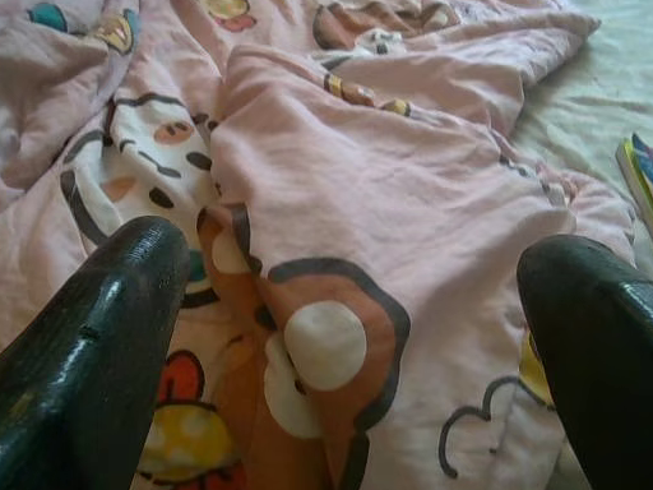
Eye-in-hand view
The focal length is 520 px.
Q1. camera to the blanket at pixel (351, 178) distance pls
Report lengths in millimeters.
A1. 310mm

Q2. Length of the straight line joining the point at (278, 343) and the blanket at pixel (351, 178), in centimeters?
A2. 11.3cm

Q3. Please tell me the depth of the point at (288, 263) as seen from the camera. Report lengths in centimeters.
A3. 26.0cm

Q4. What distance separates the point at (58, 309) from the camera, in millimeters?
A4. 67mm

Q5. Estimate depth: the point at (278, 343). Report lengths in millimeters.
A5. 252mm

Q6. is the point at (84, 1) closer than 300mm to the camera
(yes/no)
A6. no

